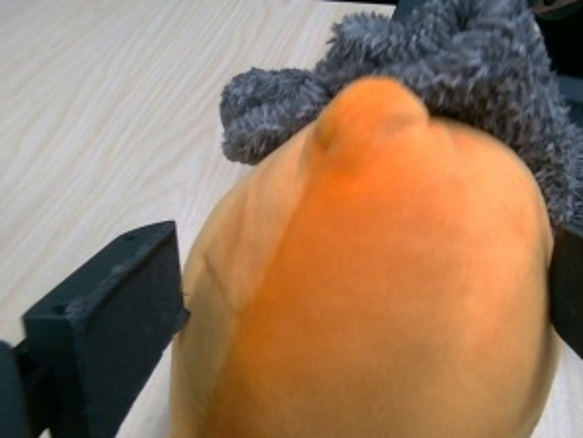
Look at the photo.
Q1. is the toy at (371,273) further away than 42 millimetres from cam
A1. Yes

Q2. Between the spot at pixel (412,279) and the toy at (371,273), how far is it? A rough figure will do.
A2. 8 millimetres

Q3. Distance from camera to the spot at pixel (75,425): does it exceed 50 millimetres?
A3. Yes

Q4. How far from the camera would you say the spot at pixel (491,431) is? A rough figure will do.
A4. 80 millimetres

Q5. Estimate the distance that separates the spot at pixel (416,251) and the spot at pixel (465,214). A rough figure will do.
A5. 12 millimetres

